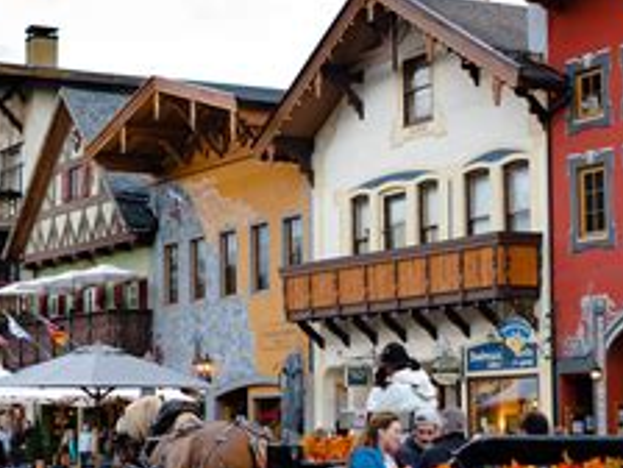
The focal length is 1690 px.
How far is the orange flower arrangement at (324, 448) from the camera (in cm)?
1282.8
